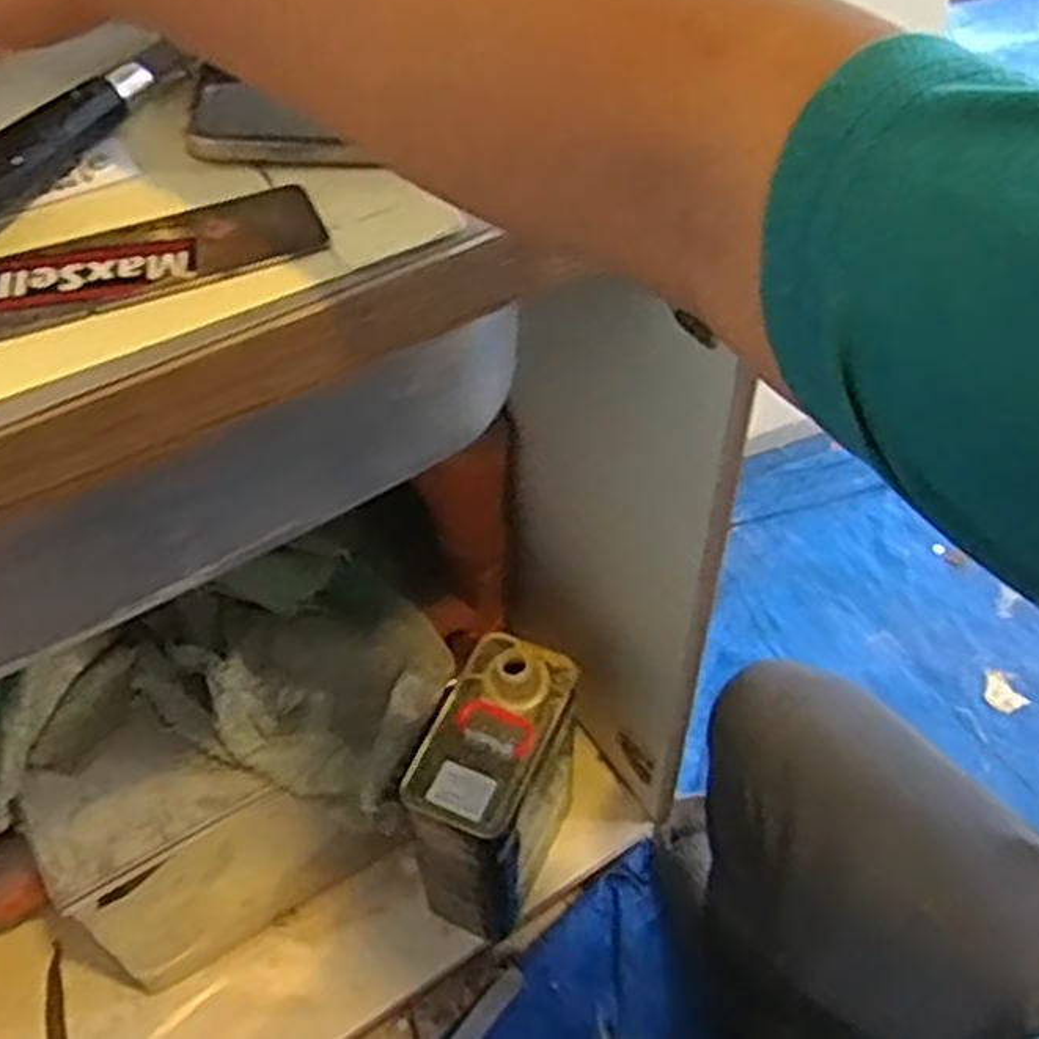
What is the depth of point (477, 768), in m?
0.897
